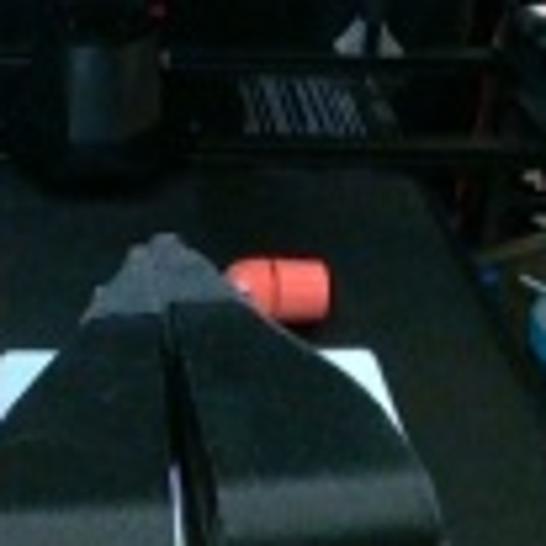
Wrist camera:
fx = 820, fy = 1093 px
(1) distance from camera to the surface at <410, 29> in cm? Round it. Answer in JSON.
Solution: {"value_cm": 95}
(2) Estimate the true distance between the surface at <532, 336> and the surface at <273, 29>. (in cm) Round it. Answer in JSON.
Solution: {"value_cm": 36}
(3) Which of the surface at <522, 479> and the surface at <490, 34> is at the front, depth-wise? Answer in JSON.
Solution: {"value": "surface at <522, 479>"}
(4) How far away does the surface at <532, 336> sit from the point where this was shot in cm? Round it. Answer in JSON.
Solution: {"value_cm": 90}
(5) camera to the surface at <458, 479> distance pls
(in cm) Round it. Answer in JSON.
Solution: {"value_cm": 53}
